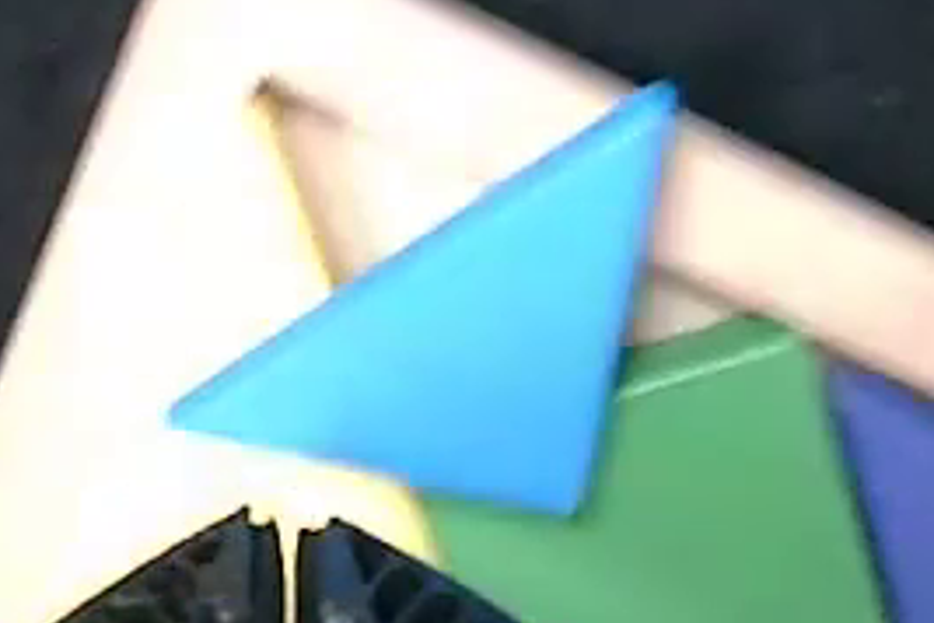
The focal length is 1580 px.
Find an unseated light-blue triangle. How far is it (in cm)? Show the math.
Pixel: (460, 334)
Opposite edges: (412, 241), (587, 503)
Apparent span = √((587 − 412)² + (503 − 241)²) = 315 px
Actual span ≈ 2.8 cm
Distance from the camera = focal length × actual span / apparent span = 1580 × 2.8 / 315 = 14.0 cm
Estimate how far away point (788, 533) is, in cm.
14.2
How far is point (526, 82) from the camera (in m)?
0.14
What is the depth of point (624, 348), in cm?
14.4
